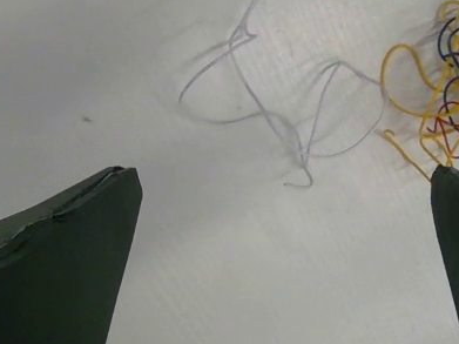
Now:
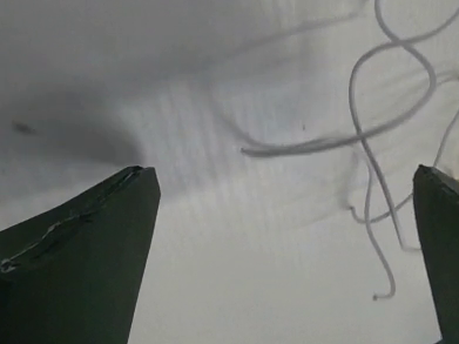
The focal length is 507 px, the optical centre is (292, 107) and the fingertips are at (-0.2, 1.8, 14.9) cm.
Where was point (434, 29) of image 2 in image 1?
[302, 34]
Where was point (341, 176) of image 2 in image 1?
[284, 141]
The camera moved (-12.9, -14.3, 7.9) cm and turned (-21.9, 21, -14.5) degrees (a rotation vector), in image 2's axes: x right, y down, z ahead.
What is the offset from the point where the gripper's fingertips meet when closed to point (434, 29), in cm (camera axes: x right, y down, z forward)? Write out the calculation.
Match in image 1: (302, 34)
Lens distortion: small
With the camera's turn undone = (302, 34) rotated by (21.9, -21, 14.5) degrees = (147, -219)
Disparity in x = 147 - 434 = -287 px
Pixels from centre = 147 - 292 = -145 px
Depth = (focal length * move right - pixels from centre * move ahead) / disparity = (507 * (-12.9) - (-145) * 7.9) / (-287) = (-6540.3 - (-1145.5)) / (-287) = -5394.8 / (-287) = 18.8 cm
Right of the camera = (x - centre x) * depth / focal length = (434 - 292) * 18.8 / 507 = 5.3 cm
Down from the camera = (y - centre y) * depth / focal length = (29 - 107) * 18.8 / 507 = -2.9 cm
From the fingertips = (right, down, depth) - fingertips = (5.3, -2.9, 18.8) - (-0.2, 1.8, 14.9) = (5.5, -4.7, 3.9) cm
If I closed now, would that point be between the fingertips? no
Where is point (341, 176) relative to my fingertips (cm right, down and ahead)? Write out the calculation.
Match in image 1: (284, 141)
Lens distortion: small
With the camera's turn undone = (284, 141) rotated by (21.9, -21, 14.5) degrees = (99, -94)
Disparity in y = -94 - 176 = -270 px
Pixels from centre = -94 - 107 = -201 px
Depth = (focal length * move down - pixels from centre * move ahead) / disparity = (507 * (-14.3) - (-201) * 7.9) / (-270) = (-7250.1 - (-1587.9)) / (-270) = -5662.2 / (-270) = 21.0 cm
Right of the camera = (x - centre x) * depth / focal length = (341 - 292) * 21.0 / 507 = 2.0 cm
Down from the camera = (y - centre y) * depth / focal length = (176 - 107) * 21.0 / 507 = 2.9 cm
From the fingertips = (right, down, depth) - fingertips = (2.0, 2.9, 21.0) - (-0.2, 1.8, 14.9) = (2.2, 1.1, 6.1) cm
If I closed now, would that point be between the fingertips? no
